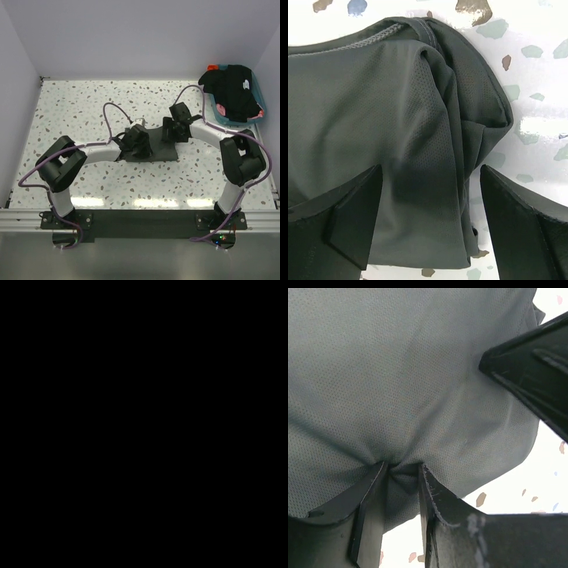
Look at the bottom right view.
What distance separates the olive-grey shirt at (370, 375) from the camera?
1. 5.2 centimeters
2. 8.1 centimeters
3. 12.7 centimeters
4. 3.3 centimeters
3
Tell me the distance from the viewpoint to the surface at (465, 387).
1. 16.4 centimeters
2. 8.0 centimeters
1
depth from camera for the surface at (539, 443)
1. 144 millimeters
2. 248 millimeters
2
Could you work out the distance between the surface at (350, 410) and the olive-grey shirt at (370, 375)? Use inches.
0.9 inches
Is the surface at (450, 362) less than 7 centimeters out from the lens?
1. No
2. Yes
1
